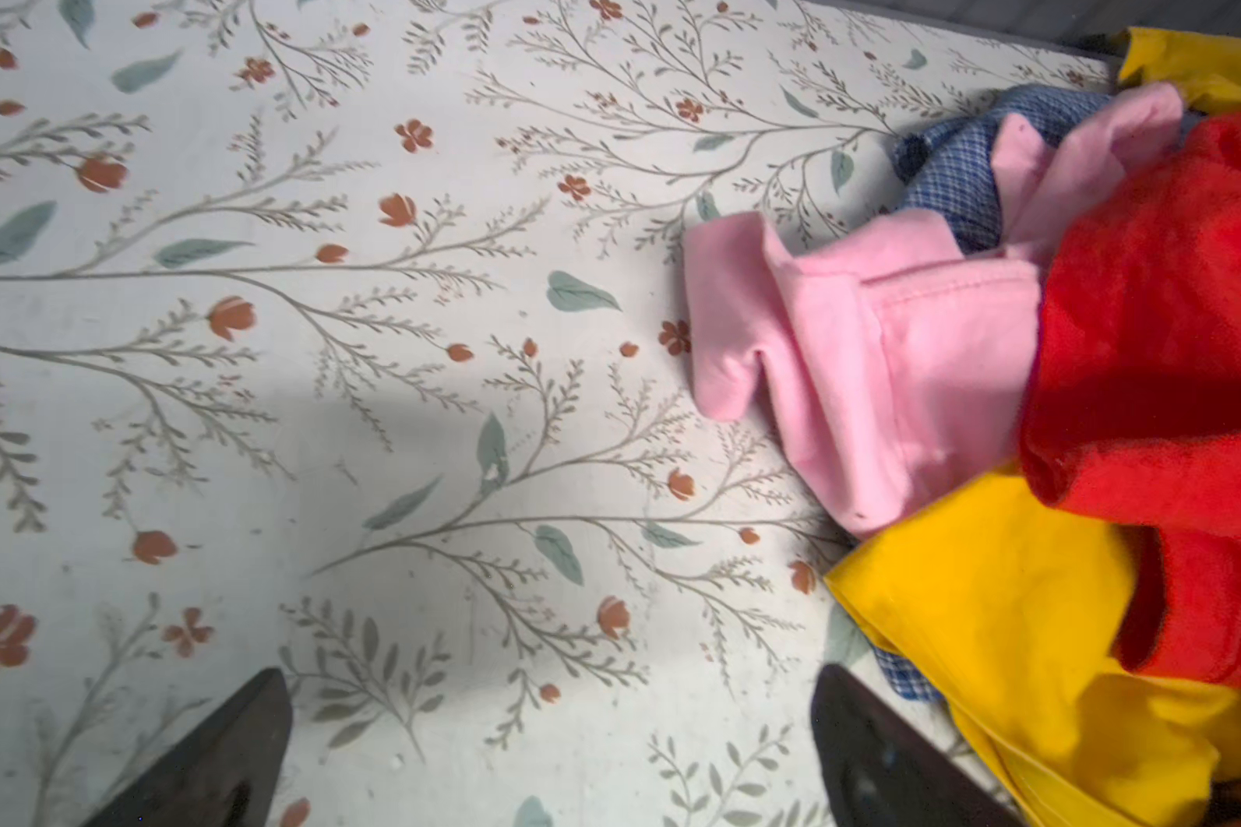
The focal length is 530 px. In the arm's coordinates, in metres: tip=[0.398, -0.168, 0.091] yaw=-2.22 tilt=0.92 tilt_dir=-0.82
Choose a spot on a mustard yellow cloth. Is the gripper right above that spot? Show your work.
Mustard yellow cloth: pixel (992, 586)
Going straight down, the gripper lands at: (487, 680)
Offset right in the picture: about 0.178 m
Offset up in the picture: about 0.026 m
Picture right, in the arm's axes = (cos(yaw), sin(yaw)) = (cos(-2.22), sin(-2.22)) = (-0.605, -0.797)
Picture up, in the arm's axes = (-sin(yaw), cos(yaw)) = (0.797, -0.605)
Move = offset right * picture right + offset up * picture up = 0.178 * (-0.605, -0.797) + 0.026 * (0.797, -0.605) = (-0.087, -0.158) m
Goal = tip + move = (0.398, -0.168) + (-0.087, -0.158) = (0.311, -0.326) m
Distance to move = sqrt((-0.087)^2 + (-0.158)^2) = 0.180 m
Lined up (within 0.02 m)? 0.180 >= 0.02, so no
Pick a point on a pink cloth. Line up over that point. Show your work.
Pink cloth: pixel (888, 330)
Going straight down, the gripper lands at: (487, 680)
Offset right in the picture: about 0.143 m
Offset up in the picture: about 0.111 m
Picture right, in the arm's axes = (cos(yaw), sin(yaw)) = (cos(-2.22), sin(-2.22)) = (-0.605, -0.797)
Picture up, in the arm's axes = (-sin(yaw), cos(yaw)) = (0.797, -0.605)
Move = offset right * picture right + offset up * picture up = 0.143 * (-0.605, -0.797) + 0.111 * (0.797, -0.605) = (0.002, -0.181) m
Goal = tip + move = (0.398, -0.168) + (0.002, -0.181) = (0.400, -0.349) m
Distance to move = sqrt(0.002^2 + (-0.181)^2) = 0.181 m
Already lined up (within 0.02 m)? 0.181 >= 0.02, so no
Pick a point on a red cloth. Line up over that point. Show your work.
Red cloth: pixel (1158, 418)
Going straight down, the gripper lands at: (487, 680)
Offset right in the picture: about 0.197 m
Offset up in the picture: about 0.068 m
Picture right, in the arm's axes = (cos(yaw), sin(yaw)) = (cos(-2.22), sin(-2.22)) = (-0.605, -0.797)
Picture up, in the arm's axes = (-sin(yaw), cos(yaw)) = (0.797, -0.605)
Move = offset right * picture right + offset up * picture up = 0.197 * (-0.605, -0.797) + 0.068 * (0.797, -0.605) = (-0.065, -0.198) m
Goal = tip + move = (0.398, -0.168) + (-0.065, -0.198) = (0.333, -0.366) m
Distance to move = sqrt((-0.065)^2 + (-0.198)^2) = 0.208 m
Already lined up (within 0.02 m)? 0.208 >= 0.02, so no
